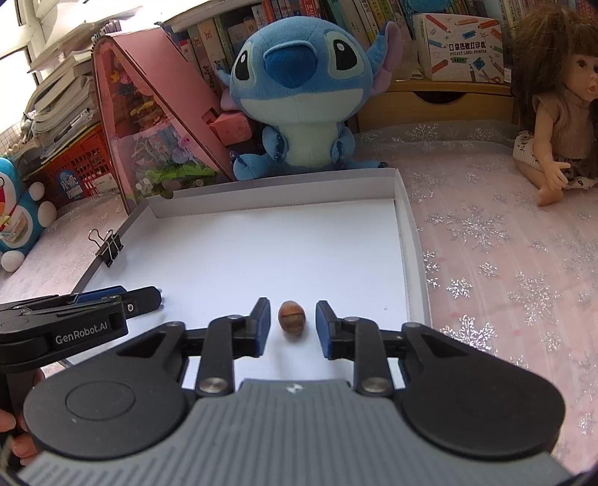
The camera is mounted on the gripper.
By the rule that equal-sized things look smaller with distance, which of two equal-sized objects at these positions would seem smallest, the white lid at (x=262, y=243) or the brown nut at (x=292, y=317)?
the white lid
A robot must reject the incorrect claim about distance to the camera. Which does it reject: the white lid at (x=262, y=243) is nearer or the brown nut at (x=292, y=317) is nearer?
the white lid is nearer
